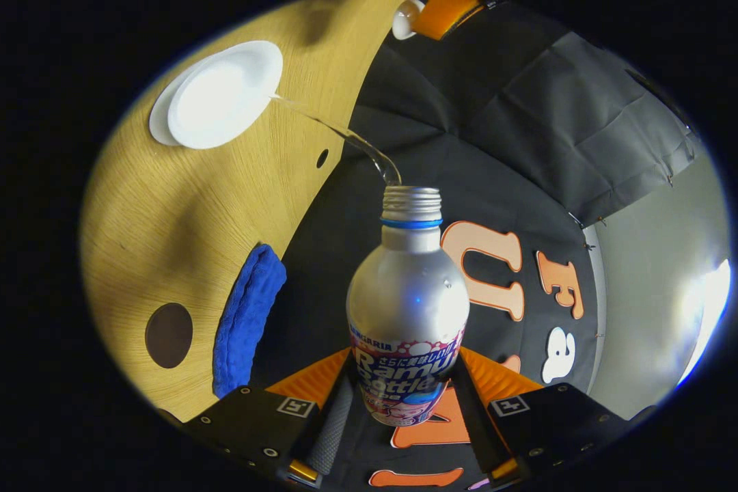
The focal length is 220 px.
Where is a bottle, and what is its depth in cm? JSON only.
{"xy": [407, 305], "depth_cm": 8.4}
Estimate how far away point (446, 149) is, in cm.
64.2
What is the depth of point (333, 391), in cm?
8.1
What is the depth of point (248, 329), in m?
0.274
